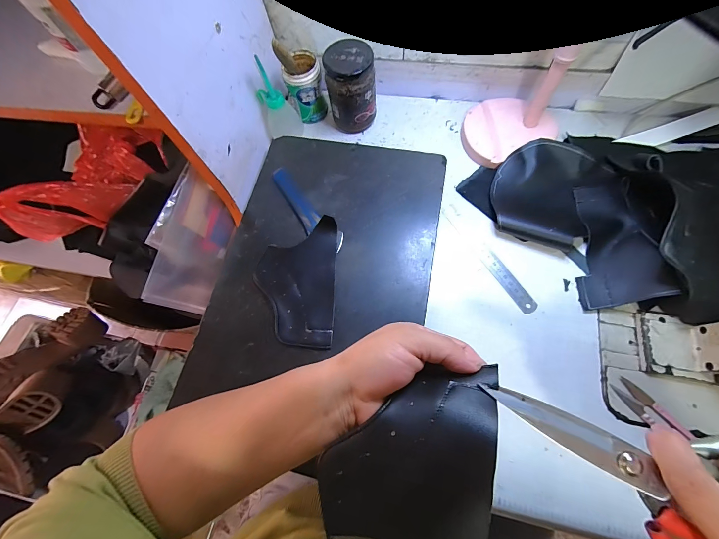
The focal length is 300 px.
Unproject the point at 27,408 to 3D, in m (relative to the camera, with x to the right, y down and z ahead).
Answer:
(-0.498, 0.209, 0.457)

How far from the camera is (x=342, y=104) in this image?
0.416 m

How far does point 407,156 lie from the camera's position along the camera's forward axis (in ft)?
1.362

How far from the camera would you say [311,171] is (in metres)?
0.415

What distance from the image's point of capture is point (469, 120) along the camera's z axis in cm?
43.7

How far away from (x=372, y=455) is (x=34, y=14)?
446 millimetres

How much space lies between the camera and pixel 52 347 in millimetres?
562

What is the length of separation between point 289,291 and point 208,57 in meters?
0.266

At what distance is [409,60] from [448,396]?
0.465 m

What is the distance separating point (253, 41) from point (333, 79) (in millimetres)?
120

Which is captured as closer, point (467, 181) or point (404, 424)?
point (404, 424)

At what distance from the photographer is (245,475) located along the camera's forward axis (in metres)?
0.213

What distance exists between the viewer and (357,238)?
1.238 feet

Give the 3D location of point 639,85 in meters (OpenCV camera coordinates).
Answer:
(0.379, -0.249, 0.413)

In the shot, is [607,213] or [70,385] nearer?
[607,213]

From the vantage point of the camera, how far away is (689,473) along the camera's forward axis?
6.07 inches

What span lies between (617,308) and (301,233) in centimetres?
38.1

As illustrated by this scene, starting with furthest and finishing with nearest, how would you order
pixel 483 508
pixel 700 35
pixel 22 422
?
pixel 22 422, pixel 700 35, pixel 483 508

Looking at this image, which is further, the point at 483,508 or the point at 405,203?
the point at 405,203

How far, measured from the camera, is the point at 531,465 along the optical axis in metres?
0.308

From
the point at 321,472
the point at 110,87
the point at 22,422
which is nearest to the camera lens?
the point at 321,472

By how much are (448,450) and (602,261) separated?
0.322 m

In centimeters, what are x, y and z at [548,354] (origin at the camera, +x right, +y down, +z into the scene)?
(21.1, 9.5, 34.0)
